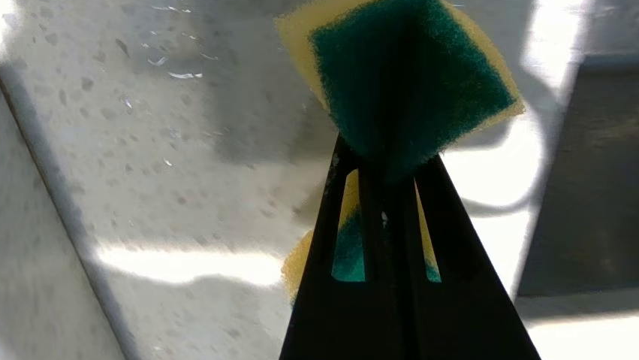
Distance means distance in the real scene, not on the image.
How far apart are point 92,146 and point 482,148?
0.115 metres

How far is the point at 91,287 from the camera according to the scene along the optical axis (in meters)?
0.171

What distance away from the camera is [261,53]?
0.126m

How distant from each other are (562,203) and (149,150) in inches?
8.70

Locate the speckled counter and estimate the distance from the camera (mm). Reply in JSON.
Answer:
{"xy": [105, 101], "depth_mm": 127}

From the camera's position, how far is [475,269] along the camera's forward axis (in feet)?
0.283

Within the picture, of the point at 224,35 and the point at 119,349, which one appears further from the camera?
the point at 119,349

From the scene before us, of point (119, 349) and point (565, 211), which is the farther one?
point (565, 211)

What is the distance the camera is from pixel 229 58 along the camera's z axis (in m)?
0.125

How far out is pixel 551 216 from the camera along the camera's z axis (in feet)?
0.842

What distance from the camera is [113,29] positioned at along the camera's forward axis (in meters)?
0.116

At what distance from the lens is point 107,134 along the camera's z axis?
0.133 metres

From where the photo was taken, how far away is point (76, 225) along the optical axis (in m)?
0.152

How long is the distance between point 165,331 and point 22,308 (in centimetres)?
6.4

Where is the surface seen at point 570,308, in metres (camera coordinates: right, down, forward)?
(0.111, 0.057, 0.216)

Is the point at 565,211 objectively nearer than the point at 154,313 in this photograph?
No

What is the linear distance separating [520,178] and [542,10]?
58 millimetres

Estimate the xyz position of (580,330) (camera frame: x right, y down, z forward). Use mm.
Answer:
(117, 67, 219)

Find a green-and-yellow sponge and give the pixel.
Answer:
[409, 73]
